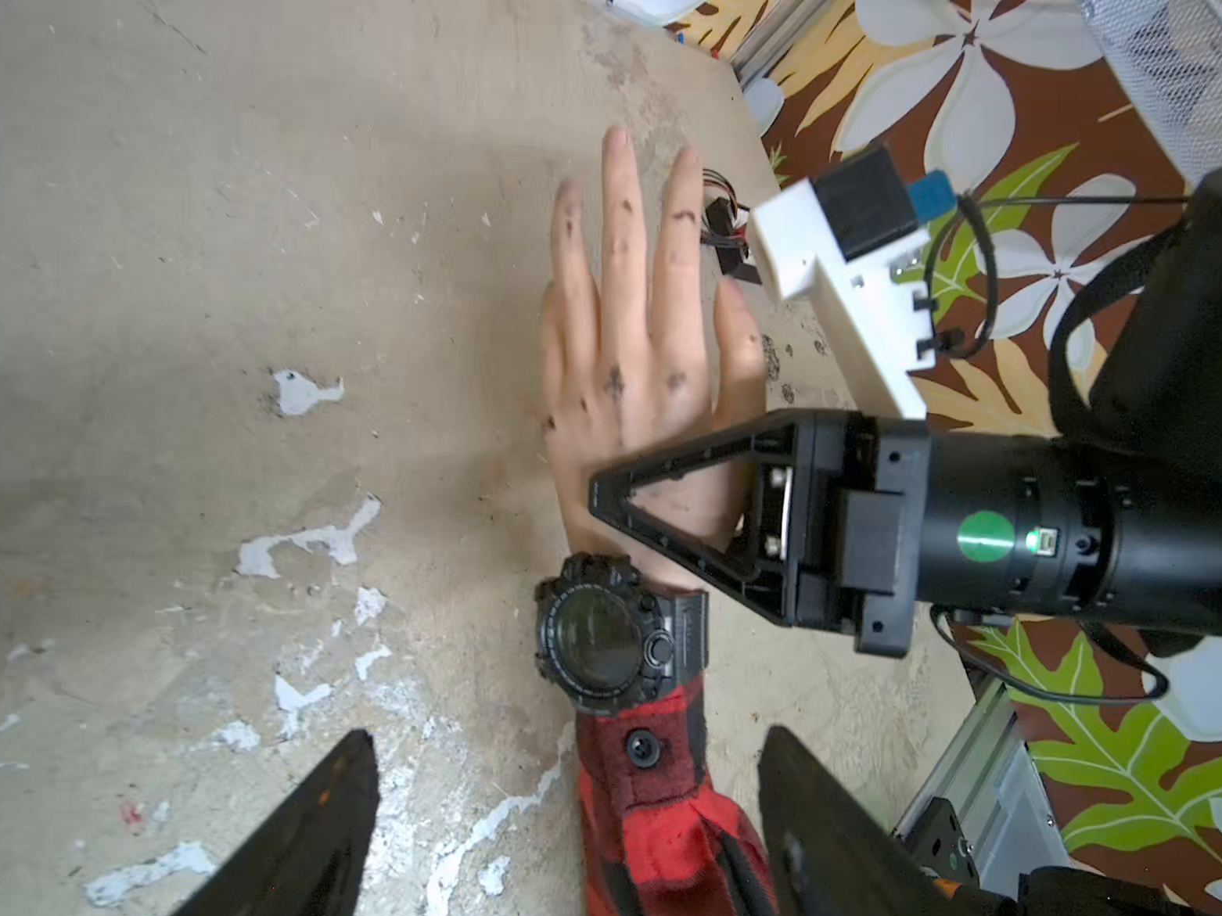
Quick check: width of the black watch? (in cm) Format: JSON
Answer:
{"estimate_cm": 6.7}
Depth of the black watch from the viewer? (in cm) Format: JSON
Answer:
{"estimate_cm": 20.1}
